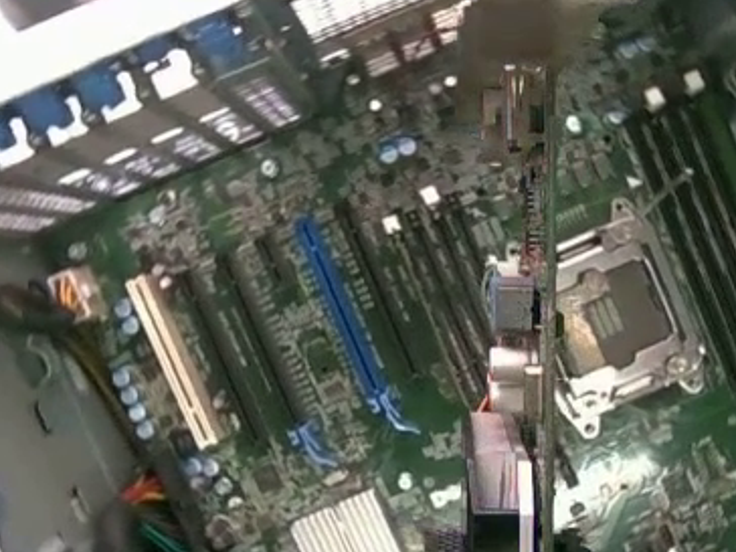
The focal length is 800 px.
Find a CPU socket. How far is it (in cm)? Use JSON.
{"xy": [633, 342], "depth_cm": 38.9}
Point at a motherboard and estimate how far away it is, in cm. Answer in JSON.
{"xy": [292, 302], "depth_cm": 38.4}
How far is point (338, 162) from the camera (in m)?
0.383
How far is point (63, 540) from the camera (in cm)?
30.8
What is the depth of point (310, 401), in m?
0.386
